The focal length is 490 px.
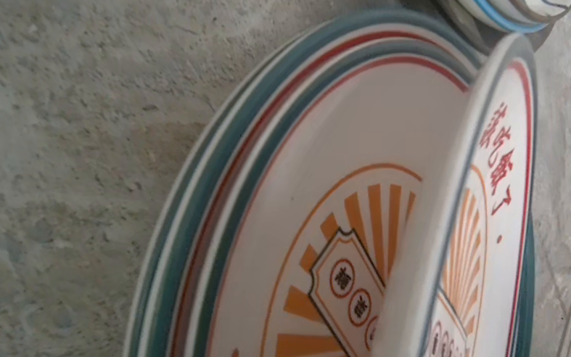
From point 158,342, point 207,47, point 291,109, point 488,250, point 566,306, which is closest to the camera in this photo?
point 158,342

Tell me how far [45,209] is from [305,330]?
68 mm

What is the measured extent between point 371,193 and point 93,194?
7.6 cm

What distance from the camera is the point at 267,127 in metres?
0.109

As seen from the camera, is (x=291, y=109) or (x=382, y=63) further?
(x=382, y=63)

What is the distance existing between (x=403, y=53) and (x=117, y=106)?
80mm

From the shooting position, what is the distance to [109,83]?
0.118 meters

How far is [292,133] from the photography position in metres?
0.117

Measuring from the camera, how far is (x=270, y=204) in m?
0.116

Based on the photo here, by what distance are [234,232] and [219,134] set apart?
20 millimetres

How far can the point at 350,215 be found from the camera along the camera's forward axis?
14.2 cm

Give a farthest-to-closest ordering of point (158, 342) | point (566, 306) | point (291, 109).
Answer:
point (566, 306), point (291, 109), point (158, 342)

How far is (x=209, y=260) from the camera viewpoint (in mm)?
100

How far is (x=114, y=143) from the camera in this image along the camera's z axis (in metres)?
0.119

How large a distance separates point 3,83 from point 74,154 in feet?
0.058

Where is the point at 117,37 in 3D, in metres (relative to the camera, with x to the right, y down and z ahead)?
(-0.038, -0.030, 0.120)

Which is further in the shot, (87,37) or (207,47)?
(207,47)

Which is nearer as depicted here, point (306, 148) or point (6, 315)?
point (6, 315)

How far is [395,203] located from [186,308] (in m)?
0.081

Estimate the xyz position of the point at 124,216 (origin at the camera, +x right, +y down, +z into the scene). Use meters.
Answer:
(-0.038, 0.009, 0.120)

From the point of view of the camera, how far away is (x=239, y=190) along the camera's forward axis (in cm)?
10.5

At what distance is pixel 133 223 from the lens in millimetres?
121

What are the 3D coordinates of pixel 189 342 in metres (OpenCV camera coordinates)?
(-0.019, 0.031, 0.096)
